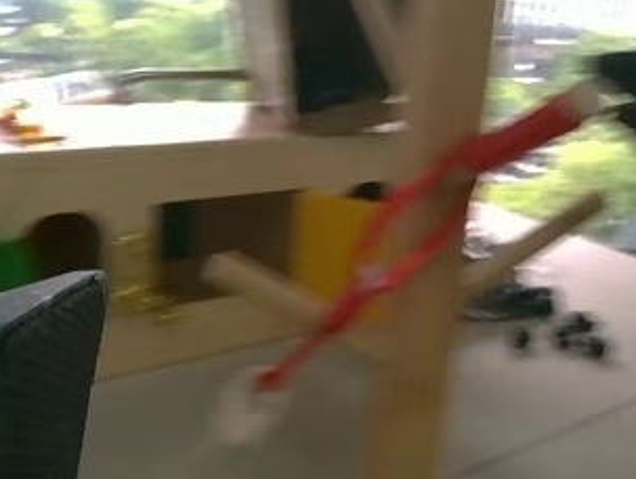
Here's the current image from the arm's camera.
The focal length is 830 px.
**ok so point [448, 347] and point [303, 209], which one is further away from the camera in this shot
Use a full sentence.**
Between point [448, 347] and point [303, 209], the object deeper in the scene is point [303, 209].

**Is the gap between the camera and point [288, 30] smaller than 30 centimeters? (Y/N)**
N

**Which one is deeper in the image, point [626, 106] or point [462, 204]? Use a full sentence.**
Of the two, point [462, 204] and point [626, 106], the farther is point [626, 106].

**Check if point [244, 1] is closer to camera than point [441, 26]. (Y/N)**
N

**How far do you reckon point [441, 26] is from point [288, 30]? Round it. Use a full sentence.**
The distance of point [441, 26] from point [288, 30] is about 27 centimeters.

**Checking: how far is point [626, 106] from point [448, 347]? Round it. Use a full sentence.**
A string stretched from point [626, 106] to point [448, 347] would measure 10 centimeters.

